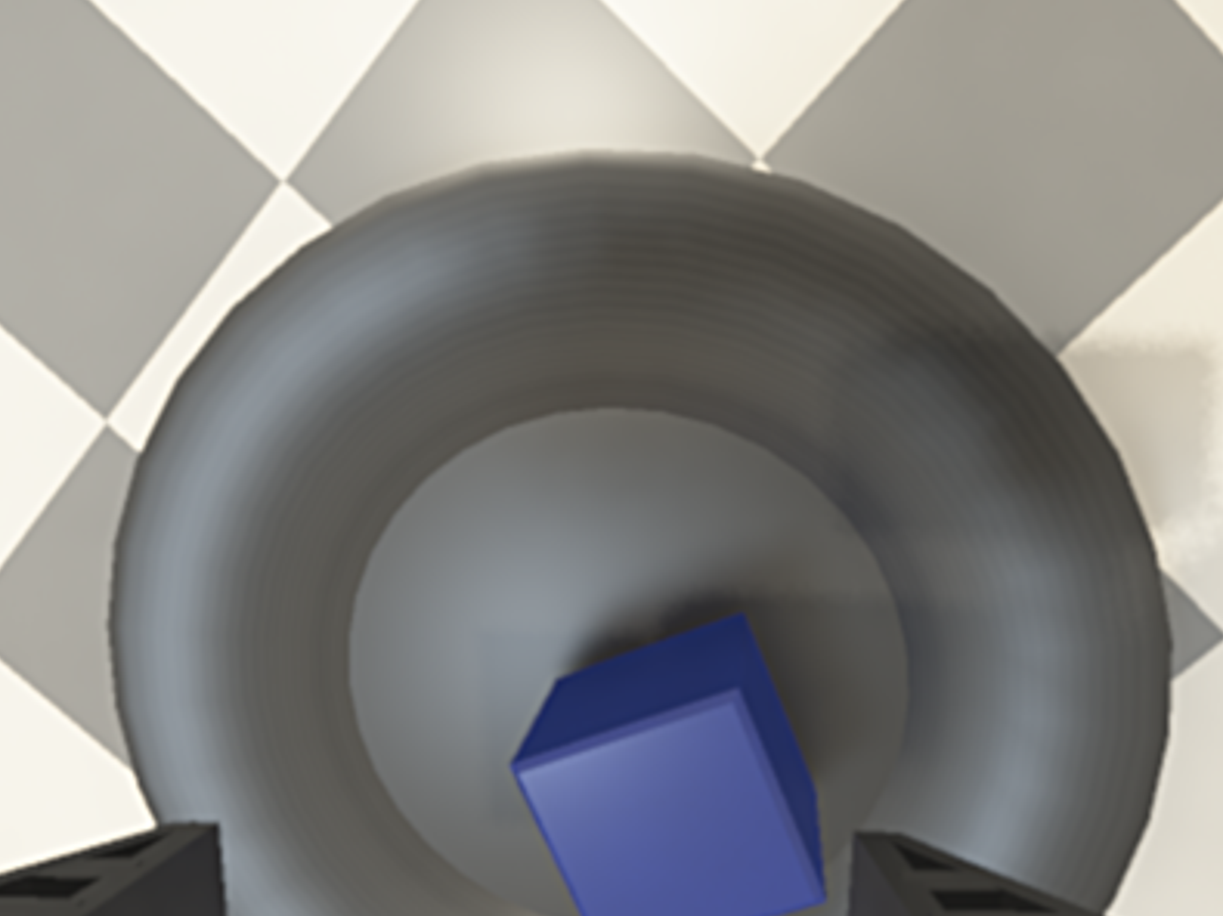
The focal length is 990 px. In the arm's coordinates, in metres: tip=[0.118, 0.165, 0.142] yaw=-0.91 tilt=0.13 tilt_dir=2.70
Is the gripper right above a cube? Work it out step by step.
Cube: pixel (673, 793)
Going straight down, the gripper lands at: (643, 619)
Offset right in the picture ~ 0.010 m
Offset up in the picture ~ -0.014 m
Picture right, in the arm's axes = (cos(yaw), sin(yaw)) = (cos(-0.91), sin(-0.91)) = (0.614, -0.790)
Picture up, in the arm's axes = (-sin(yaw), cos(yaw)) = (0.790, 0.614)
Move = offset right * picture right + offset up * picture up = 0.010 * (0.614, -0.790) + (-0.014) * (0.790, 0.614) = (-0.005, -0.016) m
New position = tip + move = (0.118, 0.165) + (-0.005, -0.016) = (0.113, 0.149) m
Length of the move = sqrt((-0.005)**2 + (-0.016)**2) = 0.017 m
Lined up (within 0.02 m)? 0.017 < 0.02, so yes
